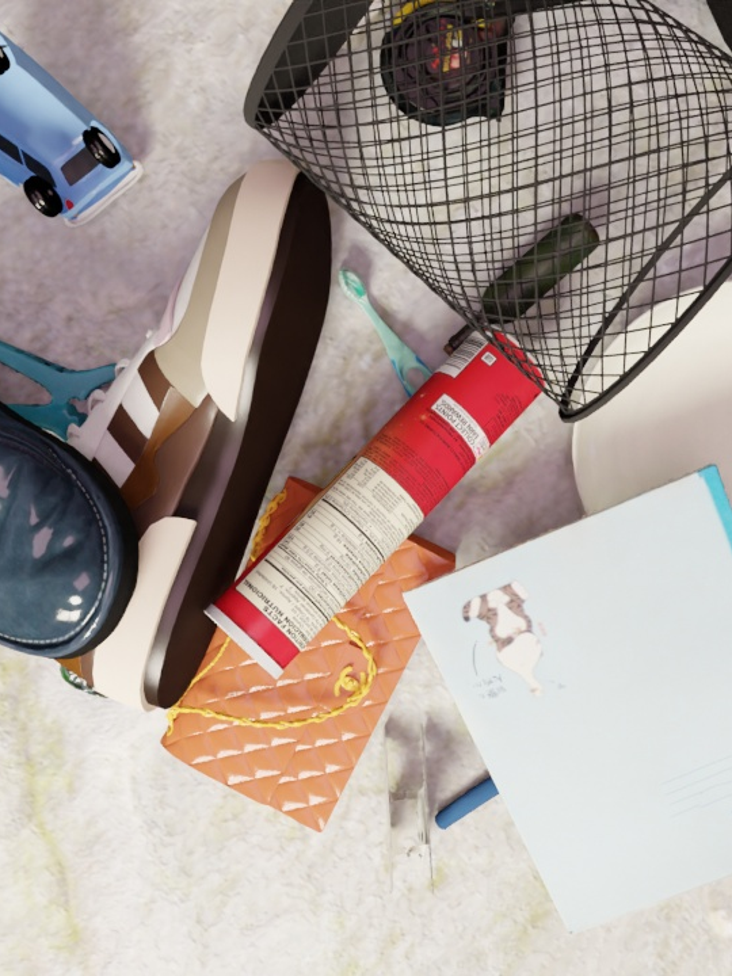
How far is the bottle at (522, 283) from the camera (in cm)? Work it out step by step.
Opposite edges: (450, 351), (591, 222)
Physical span across the line of sight: about 10.7 cm
Span in pixels = sqrt((591 - 450)^2 + (351 - 222)^2) = 191 px
Focal length: about 1240 px
Depth = focal length * physical span / span in pixels = 1240 * 10.7 / 191 = 69.5 cm
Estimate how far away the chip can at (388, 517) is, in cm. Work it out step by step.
Opposite edges: (518, 351), (238, 644)
Physical span across the line of sight: about 21.5 cm
Span in pixels = sqrt((518 - 238)^2 + (644 - 351)^2) = 405 px
Depth = focal length * physical span / span in pixels = 1240 * 21.5 / 405 = 65.8 cm
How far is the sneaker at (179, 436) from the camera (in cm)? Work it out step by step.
Opposite edges: (280, 161), (82, 690)
Physical span across the line of sight: about 29.8 cm
Span in pixels = sqrt((280 - 82)^2 + (690 - 161)^2) = 565 px
Depth = focal length * physical span / span in pixels = 1240 * 29.8 / 565 = 65.4 cm
